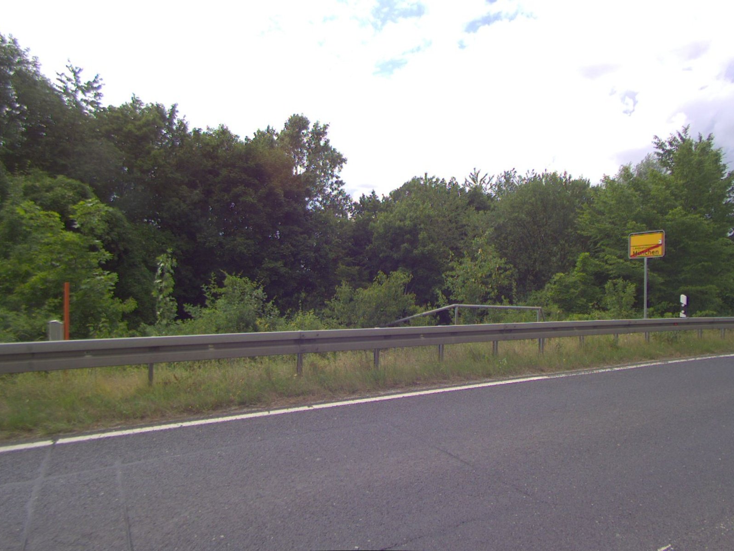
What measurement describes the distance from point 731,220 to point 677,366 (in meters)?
17.6

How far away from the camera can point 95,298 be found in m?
9.77

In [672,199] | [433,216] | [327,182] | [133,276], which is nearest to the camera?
[672,199]

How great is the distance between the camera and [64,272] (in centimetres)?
1013

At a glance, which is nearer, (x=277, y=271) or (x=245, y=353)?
(x=245, y=353)

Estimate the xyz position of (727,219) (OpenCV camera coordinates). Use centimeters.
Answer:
(1485, -221, 1863)

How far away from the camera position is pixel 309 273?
1096 inches

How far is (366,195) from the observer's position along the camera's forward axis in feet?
116

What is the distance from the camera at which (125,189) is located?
2425cm

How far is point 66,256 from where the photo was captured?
10167mm

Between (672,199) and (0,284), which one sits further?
(672,199)

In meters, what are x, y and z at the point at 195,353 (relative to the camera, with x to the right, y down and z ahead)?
(-2.12, 0.93, 5.56)

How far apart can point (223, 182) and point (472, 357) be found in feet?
70.1

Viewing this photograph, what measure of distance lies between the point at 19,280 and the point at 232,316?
15.9 ft

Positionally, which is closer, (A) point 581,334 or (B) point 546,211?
(A) point 581,334

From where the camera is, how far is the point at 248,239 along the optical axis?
81.6 feet

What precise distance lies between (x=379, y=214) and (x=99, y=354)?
25853mm

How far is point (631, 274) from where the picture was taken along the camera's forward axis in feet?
60.2

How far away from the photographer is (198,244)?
24.4 meters

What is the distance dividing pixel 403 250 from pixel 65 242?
19.2 meters

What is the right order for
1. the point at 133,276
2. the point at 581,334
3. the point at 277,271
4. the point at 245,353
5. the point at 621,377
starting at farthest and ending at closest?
the point at 277,271, the point at 133,276, the point at 581,334, the point at 621,377, the point at 245,353

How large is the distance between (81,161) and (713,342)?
27410mm

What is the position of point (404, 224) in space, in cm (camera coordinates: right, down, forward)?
(221, -293, 2702)
